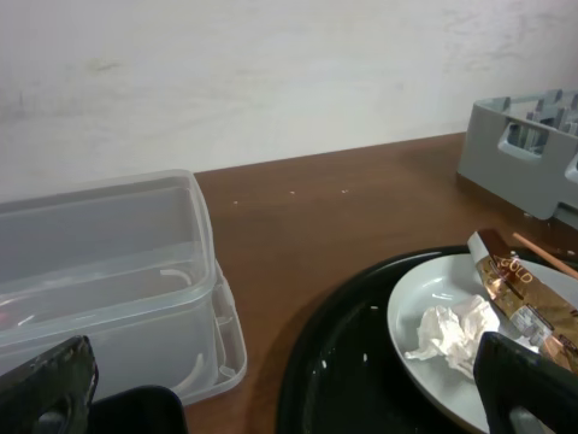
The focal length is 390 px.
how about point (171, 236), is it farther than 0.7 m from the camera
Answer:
no
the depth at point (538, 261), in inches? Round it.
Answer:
~14 in
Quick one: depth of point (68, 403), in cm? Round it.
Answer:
~8 cm
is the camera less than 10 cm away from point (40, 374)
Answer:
yes
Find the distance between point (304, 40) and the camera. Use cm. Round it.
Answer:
~57 cm
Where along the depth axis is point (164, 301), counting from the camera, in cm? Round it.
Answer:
~21 cm
